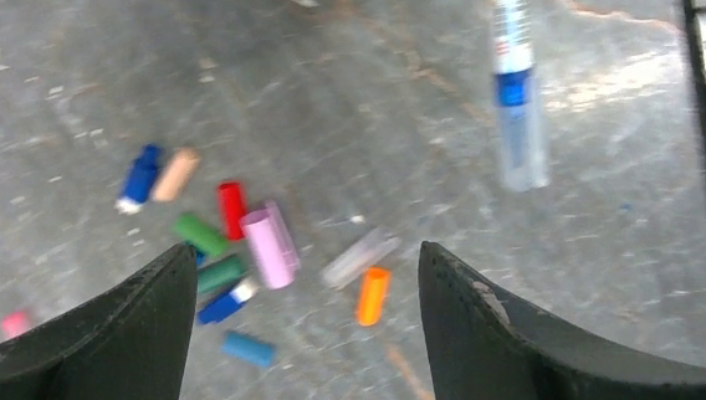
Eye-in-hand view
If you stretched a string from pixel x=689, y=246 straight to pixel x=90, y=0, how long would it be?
31.8 cm
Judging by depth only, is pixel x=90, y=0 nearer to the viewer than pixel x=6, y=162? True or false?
true
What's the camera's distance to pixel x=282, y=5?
25.1 cm
